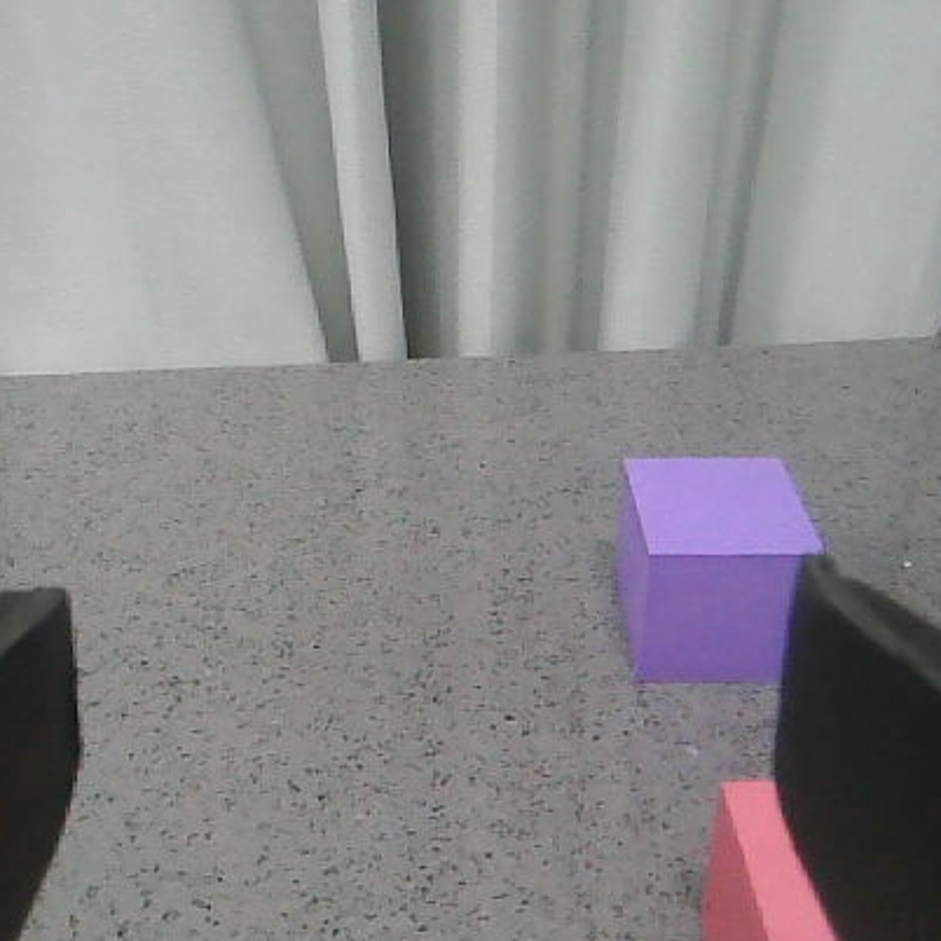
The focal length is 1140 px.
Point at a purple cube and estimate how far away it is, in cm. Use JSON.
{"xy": [715, 534], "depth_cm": 40.4}
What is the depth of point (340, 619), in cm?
45.9
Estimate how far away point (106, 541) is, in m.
0.508
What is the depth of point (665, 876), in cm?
35.4
